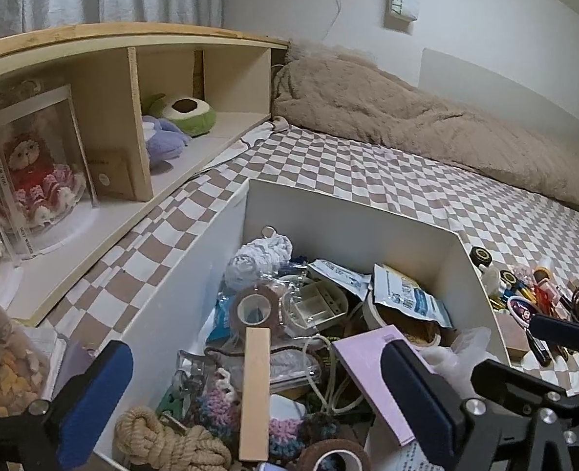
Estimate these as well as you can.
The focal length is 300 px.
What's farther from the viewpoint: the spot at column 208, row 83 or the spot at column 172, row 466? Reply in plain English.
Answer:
The spot at column 208, row 83 is the farther one.
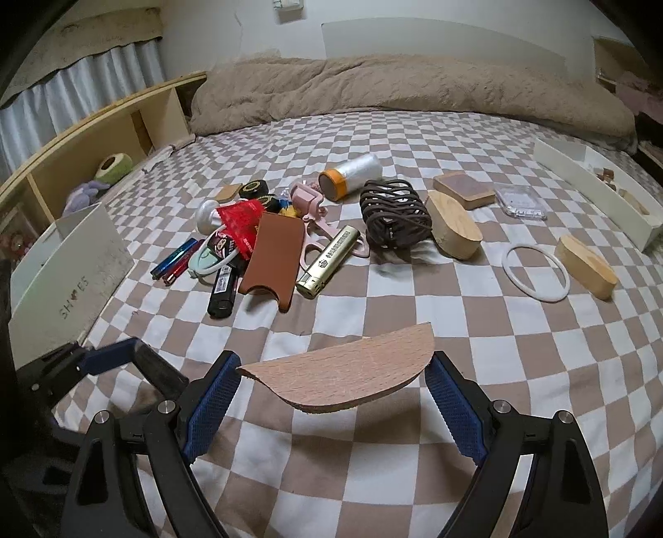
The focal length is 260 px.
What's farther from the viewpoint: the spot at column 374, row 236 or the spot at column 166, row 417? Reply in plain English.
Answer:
The spot at column 374, row 236 is the farther one.
